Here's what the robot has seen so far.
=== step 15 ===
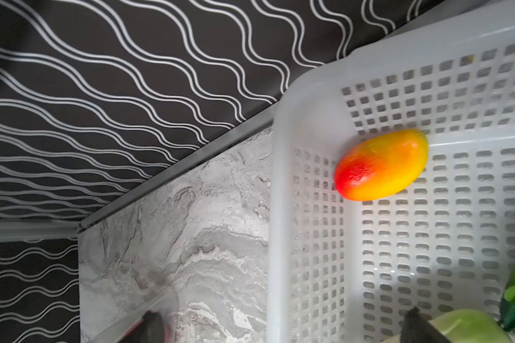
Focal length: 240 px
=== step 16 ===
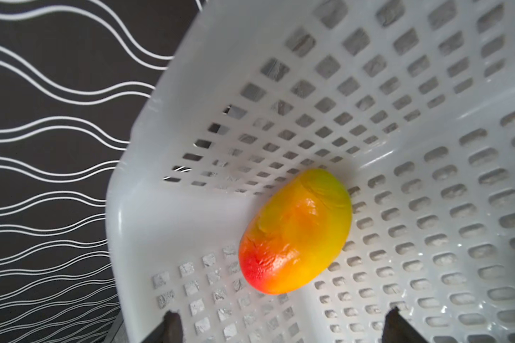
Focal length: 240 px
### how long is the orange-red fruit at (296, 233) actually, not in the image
2.9in.

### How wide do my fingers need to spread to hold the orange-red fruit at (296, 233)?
1.8in.

